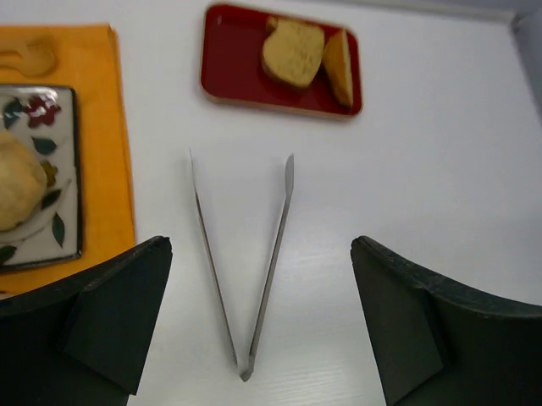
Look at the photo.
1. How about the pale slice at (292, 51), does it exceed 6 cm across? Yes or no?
yes
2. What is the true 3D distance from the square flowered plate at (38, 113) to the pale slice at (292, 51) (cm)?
33.5 cm
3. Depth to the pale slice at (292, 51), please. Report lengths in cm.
47.4 cm
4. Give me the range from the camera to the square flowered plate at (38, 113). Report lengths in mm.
380 mm
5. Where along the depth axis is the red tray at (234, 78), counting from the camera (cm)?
46.8 cm
